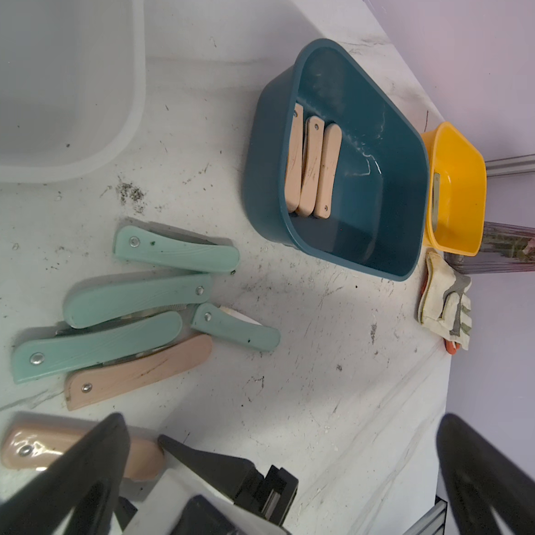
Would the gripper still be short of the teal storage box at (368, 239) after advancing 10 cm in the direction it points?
yes

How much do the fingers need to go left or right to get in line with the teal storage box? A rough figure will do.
right: 11 cm

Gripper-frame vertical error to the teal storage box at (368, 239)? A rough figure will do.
down: 8 cm

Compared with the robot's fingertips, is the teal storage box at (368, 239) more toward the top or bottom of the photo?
top

